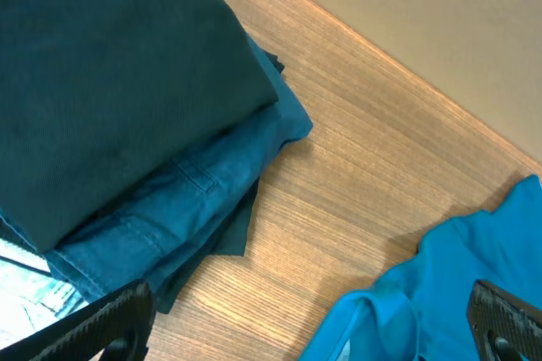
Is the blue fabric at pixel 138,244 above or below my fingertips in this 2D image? above
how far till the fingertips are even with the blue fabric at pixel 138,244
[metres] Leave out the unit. 0.10
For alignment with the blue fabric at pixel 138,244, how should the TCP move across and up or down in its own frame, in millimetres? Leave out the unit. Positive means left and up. (114, -58)
